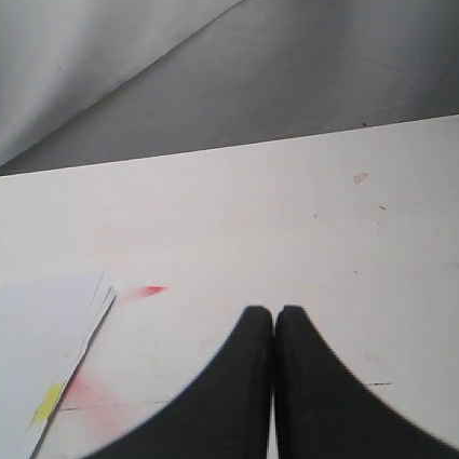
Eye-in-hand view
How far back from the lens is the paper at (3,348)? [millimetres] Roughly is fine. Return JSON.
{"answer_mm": 418}
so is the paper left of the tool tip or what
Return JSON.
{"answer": true}
